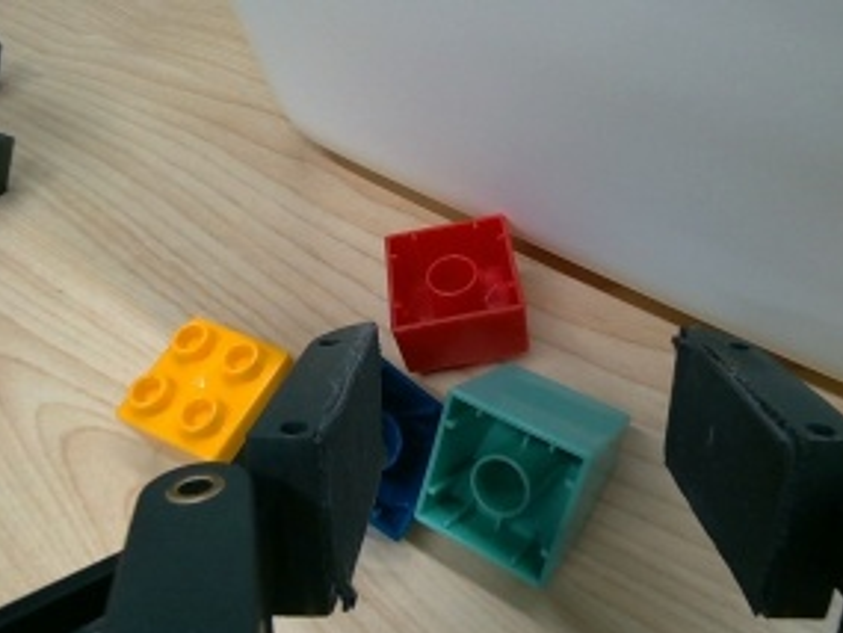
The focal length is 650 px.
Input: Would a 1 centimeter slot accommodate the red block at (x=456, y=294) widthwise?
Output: Nope.
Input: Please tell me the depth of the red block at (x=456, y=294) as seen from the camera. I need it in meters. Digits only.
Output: 0.154
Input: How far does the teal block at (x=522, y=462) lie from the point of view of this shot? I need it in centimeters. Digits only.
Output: 12.8
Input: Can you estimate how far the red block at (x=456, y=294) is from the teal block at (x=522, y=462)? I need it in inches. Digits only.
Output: 1.8
